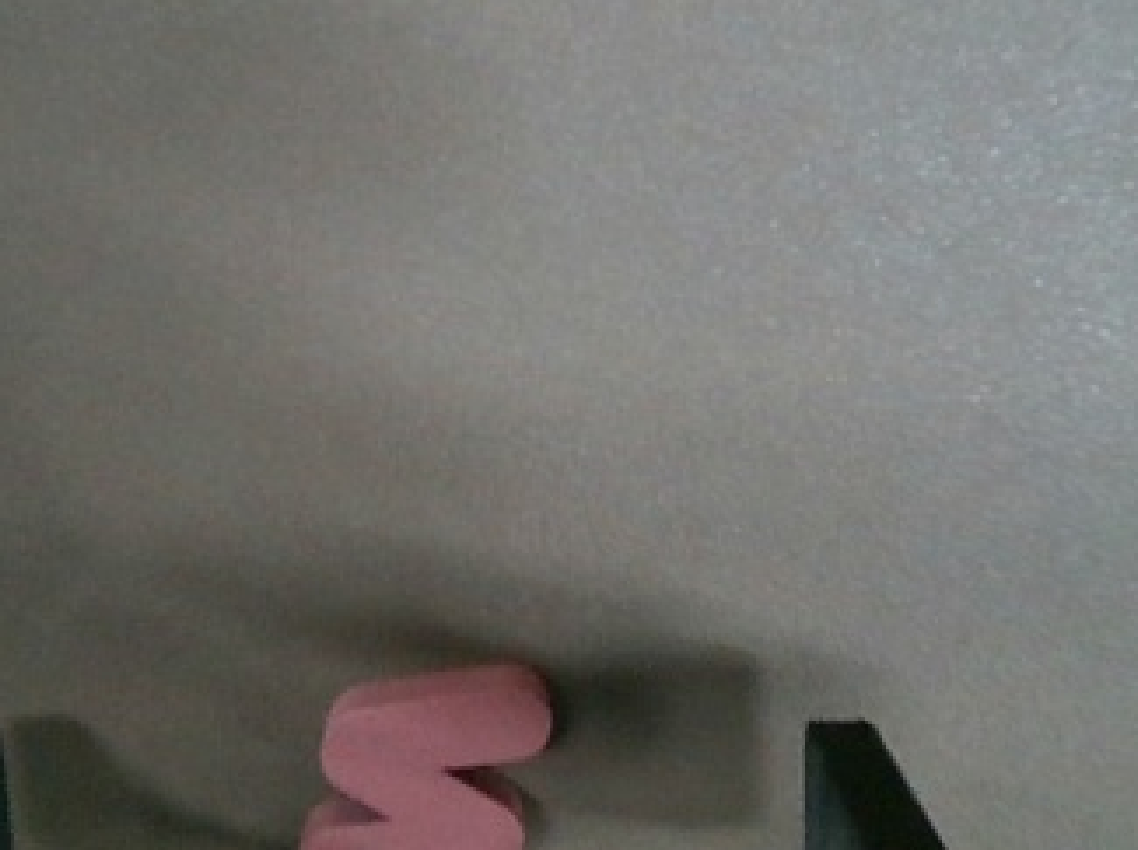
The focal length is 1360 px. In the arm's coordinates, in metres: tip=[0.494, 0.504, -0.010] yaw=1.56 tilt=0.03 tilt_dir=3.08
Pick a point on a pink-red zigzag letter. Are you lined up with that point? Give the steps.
Pink-red zigzag letter: pixel (425, 827)
Going straight down, the gripper lands at: (408, 743)
Gap right in the picture ≈ 0.003 m
Gap up in the picture ≈ -0.003 m
Picture right, in the arm's axes = (cos(yaw), sin(yaw)) = (cos(1.56), sin(1.56)) = (0.011, 1.000)
Picture up, in the arm's axes = (-sin(yaw), cos(yaw)) = (-1.000, 0.011)
Move = gap right × picture right + gap up × picture up = 0.003 × (0.011, 1.000) + (-0.003) × (-1.000, 0.011) = (0.003, 0.003) m
Target = tip + move = (0.494, 0.504) + (0.003, 0.003) = (0.497, 0.507) m
Length of the move = √(0.003² + 0.003²) = 0.004 m
Lined up (within 0.02 m)? 0.004 < 0.02, so yes
